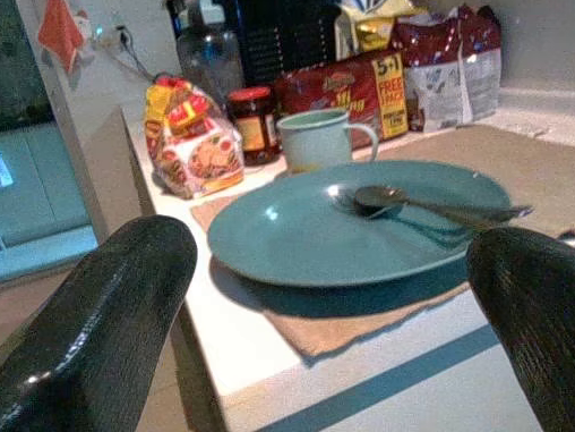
> What's the length of the vector from the spot at (188,158) to the spot at (539,406)? Measure in centimeters. Return JSON.
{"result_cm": 51.4}
> camera distance: the spot at (48,318) less than the spot at (188,158)? Return JSON.
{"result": true}
> what depth is the spot at (177,91) at
Measure in centimeters. Return JSON.
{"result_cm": 56.6}
> Which is more close to camera, the spot at (539,406) or the spot at (367,196)? Return JSON.
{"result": "spot at (539,406)"}
> Estimate how far from the lens the spot at (335,382) is. Measure in centimeters. Return JSON.
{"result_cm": 27.5}
> distance camera the spot at (327,205)
Measure in centimeters. Return JSON.
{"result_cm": 45.0}
